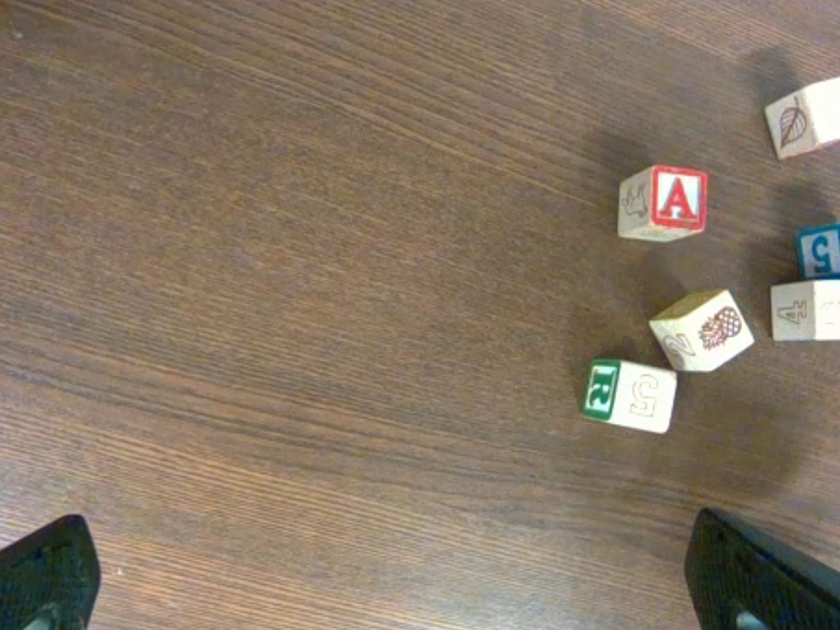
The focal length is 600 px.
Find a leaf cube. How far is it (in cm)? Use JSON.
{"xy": [816, 117], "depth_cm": 31.2}
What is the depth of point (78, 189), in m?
0.276
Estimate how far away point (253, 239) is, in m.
0.289
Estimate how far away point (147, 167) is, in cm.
28.2
